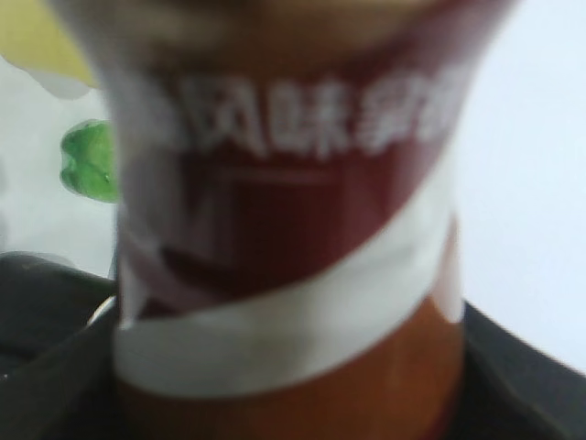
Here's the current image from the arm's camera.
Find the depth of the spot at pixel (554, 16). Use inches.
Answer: The camera is 17.3 inches from the spot at pixel (554, 16).
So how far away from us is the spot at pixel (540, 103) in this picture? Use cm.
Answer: Roughly 45.3 centimetres.
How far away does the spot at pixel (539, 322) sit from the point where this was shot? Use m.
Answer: Roughly 0.502 metres.
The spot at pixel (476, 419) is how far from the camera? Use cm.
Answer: The spot at pixel (476, 419) sits about 7.0 centimetres away.
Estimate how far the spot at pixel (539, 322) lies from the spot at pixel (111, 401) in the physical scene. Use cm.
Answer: Best guess: 53.5 centimetres.
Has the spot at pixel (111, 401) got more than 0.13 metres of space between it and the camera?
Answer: No
